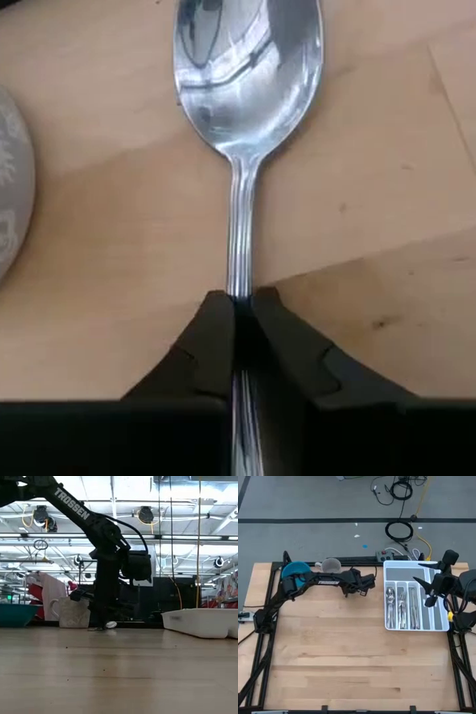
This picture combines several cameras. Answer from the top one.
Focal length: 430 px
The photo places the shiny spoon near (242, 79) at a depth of 100 millimetres.
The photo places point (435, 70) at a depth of 97 millimetres.
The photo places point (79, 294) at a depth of 108 millimetres.
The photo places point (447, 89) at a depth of 96 millimetres.
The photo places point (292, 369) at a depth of 68 millimetres.
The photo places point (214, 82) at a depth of 102 millimetres.
